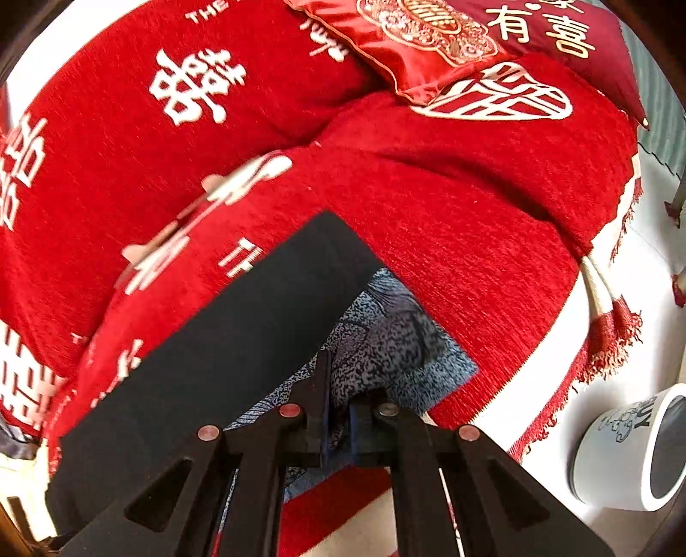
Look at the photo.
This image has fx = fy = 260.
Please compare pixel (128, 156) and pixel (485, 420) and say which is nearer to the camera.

pixel (485, 420)

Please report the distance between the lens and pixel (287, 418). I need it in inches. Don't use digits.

three inches

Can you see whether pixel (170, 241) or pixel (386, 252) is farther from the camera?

pixel (170, 241)

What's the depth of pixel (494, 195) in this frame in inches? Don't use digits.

eight inches

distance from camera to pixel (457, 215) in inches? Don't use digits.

seven inches

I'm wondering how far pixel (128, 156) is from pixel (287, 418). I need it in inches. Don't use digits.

nineteen inches

